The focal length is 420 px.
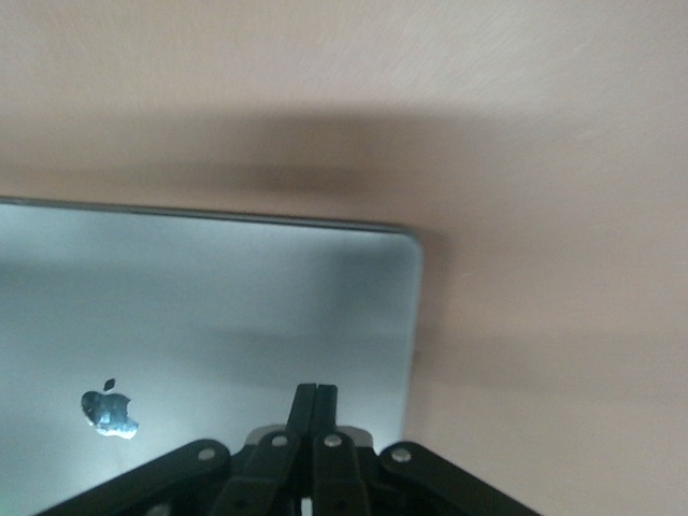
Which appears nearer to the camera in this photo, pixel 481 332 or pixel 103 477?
pixel 481 332

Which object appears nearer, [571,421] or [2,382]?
[571,421]

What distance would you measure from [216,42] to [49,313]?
150 millimetres

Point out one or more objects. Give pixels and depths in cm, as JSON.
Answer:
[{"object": "lid", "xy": [216, 313], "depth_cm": 18.8}]

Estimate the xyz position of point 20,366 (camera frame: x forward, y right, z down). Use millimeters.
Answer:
(214, -169, 55)

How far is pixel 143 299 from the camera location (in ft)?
0.624

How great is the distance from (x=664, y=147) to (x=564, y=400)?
11.7 centimetres

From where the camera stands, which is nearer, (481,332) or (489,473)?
(481,332)

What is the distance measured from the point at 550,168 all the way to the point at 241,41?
0.419 ft

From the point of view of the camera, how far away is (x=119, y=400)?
0.701 feet

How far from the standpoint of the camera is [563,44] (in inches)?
5.70

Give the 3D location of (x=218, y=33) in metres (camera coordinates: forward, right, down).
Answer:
(0.156, -0.048, -0.085)

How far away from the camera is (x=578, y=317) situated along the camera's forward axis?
18.0 centimetres

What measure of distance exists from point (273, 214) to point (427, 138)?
0.070m

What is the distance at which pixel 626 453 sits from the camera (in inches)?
7.94

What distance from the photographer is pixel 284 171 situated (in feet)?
0.561

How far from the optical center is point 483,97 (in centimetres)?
15.4

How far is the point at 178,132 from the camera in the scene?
17.0 cm
